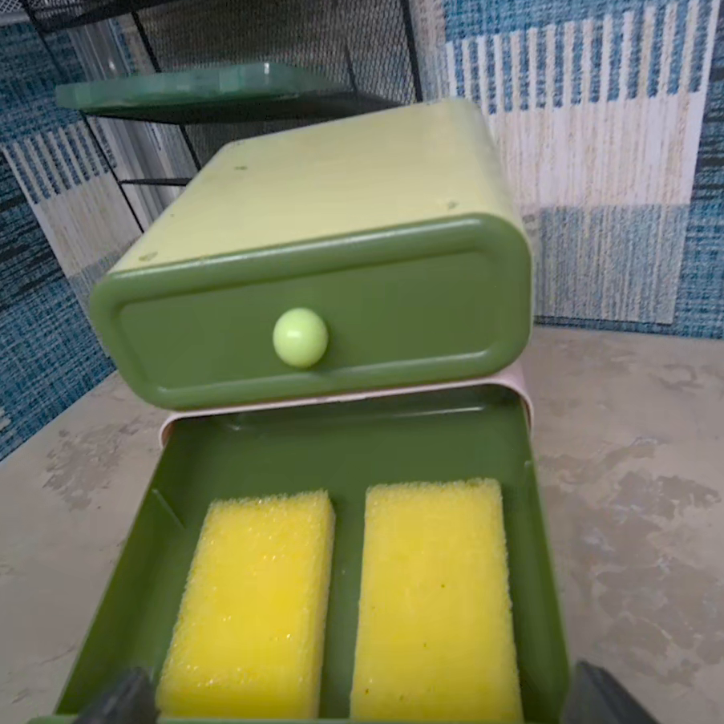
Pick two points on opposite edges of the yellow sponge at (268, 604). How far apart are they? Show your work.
Physical span ≈ 7.2 cm
Edges: (183, 597), (326, 610)
Apparent span = sqrt((326 - 183)^2 + (610 - 597)^2) = 144 px
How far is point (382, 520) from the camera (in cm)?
28.2
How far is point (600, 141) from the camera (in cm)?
48.5
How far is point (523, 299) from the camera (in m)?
0.234
